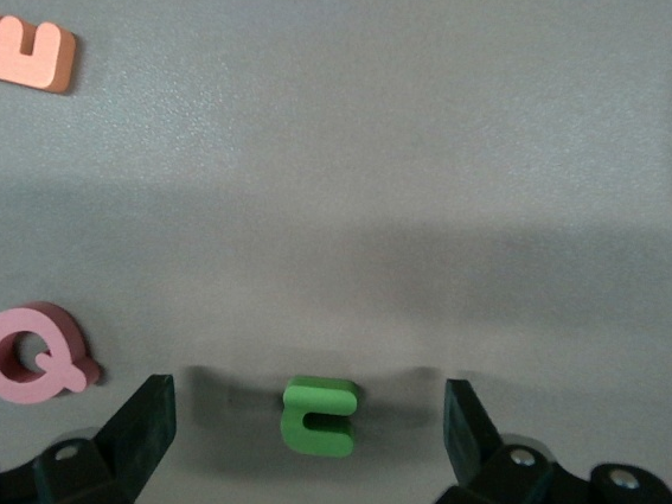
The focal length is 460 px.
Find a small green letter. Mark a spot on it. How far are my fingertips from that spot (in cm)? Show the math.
Where the fingertips would meet: at (310, 400), depth ≈ 16.4 cm
Small green letter: at (320, 414), depth ≈ 15.6 cm
Ahead = object depth − fingertip depth = 15.6 − 16.4 = -0.8 cm
Right of the fingertips ≈ 0.4 cm
Down from the fingertips ≈ 0.2 cm
Total distance = √(ahead² + right² + down²) = √((-0.8)² + 0.4² + 0.2²) = 0.9 cm
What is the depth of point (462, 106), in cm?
14.5
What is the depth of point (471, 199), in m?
0.15
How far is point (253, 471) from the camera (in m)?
0.16
